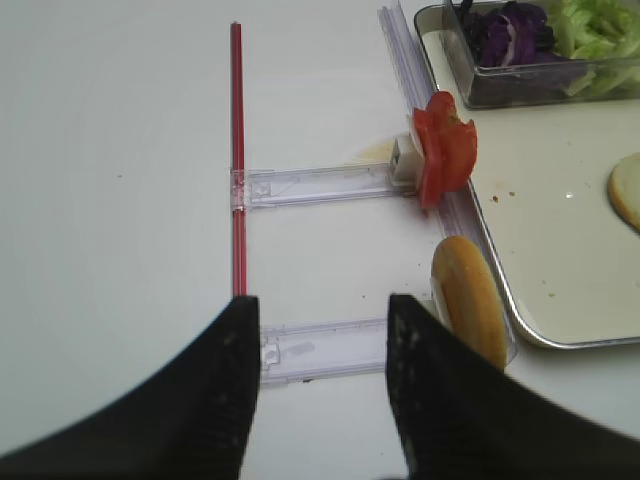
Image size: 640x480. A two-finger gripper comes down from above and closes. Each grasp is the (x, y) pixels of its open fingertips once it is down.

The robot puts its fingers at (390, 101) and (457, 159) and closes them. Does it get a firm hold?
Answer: No

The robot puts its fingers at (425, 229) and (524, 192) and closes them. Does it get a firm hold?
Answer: No

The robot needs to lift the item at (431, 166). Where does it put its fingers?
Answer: [[373, 154], [484, 139]]

